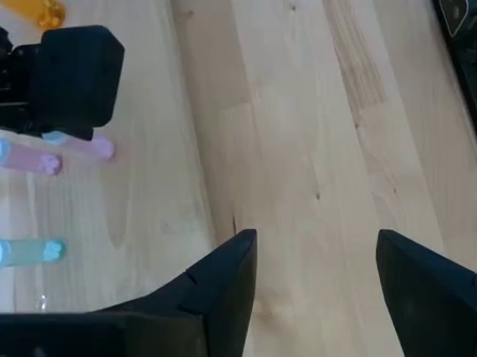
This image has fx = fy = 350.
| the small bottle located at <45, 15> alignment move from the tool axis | left by 267 mm and up by 105 mm |
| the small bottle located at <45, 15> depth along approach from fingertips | 313 mm |
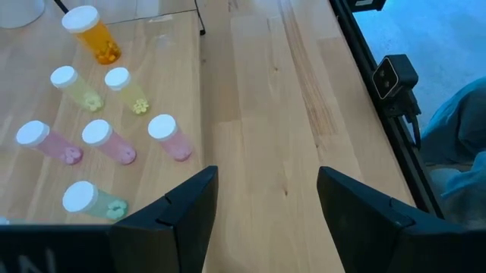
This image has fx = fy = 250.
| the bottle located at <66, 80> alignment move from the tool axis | left by 211 mm and up by 24 mm |
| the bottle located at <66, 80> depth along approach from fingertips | 181 mm |
